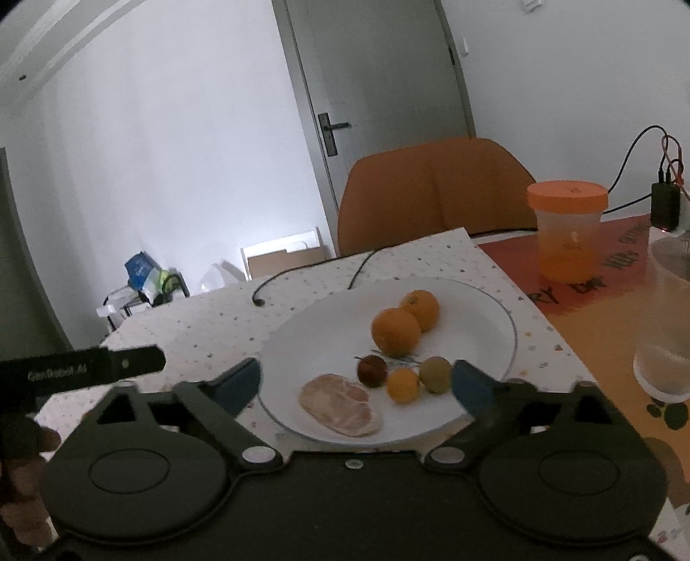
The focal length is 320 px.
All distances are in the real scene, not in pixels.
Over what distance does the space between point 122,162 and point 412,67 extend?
5.892 ft

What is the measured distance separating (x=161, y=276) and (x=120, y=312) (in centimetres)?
55.4

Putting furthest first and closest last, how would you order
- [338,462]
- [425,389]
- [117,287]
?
[117,287] > [425,389] > [338,462]

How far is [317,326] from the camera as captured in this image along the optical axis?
0.304 meters

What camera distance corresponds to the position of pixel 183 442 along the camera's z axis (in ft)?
0.178

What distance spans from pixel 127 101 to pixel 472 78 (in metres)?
1.987

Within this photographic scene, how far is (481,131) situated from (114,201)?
87.70 inches

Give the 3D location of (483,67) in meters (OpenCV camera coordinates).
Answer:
(0.568, -0.979, 1.110)

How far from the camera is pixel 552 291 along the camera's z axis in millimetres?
309

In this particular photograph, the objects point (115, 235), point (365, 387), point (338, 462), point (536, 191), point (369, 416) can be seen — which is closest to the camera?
point (338, 462)

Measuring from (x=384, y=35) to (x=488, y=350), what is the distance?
67.31 inches

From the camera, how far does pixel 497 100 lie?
1124 millimetres

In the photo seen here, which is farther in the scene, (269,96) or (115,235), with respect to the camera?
(115,235)

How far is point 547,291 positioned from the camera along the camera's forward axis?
314 mm

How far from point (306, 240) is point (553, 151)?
4.172 feet

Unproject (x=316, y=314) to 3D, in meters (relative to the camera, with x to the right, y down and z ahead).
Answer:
(-0.038, 0.027, 0.312)

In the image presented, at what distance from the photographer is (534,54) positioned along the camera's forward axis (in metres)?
0.728

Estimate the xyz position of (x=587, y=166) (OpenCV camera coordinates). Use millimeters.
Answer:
(681, -354, 719)

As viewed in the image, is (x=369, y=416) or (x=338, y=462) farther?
(x=369, y=416)

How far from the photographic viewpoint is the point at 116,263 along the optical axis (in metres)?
1.769

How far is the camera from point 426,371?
217 millimetres

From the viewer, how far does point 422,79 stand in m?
1.380

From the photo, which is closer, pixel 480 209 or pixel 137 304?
pixel 480 209
